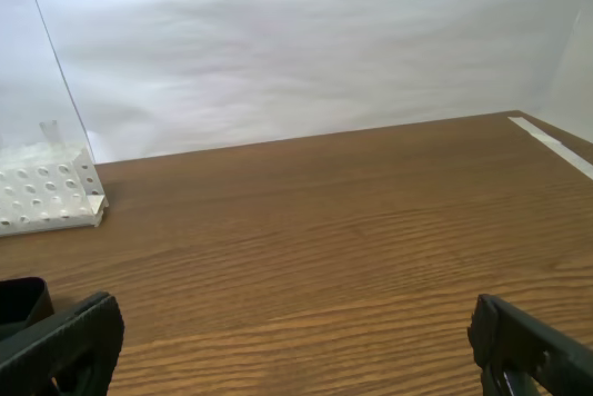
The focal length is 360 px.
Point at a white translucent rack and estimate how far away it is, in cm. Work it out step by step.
Location: (21, 189)
Edges: (13, 148), (25, 231)
Size in pixels = √((25 − 13)² + (231 − 148)²) = 84 px
True size ≈ 10.0 cm
Distance from the camera = focal length × true size / size in pixels = 360 × 10.0 / 84 = 42.9 cm
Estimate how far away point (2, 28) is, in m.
0.473
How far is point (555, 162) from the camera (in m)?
0.512
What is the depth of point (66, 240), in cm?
41.6
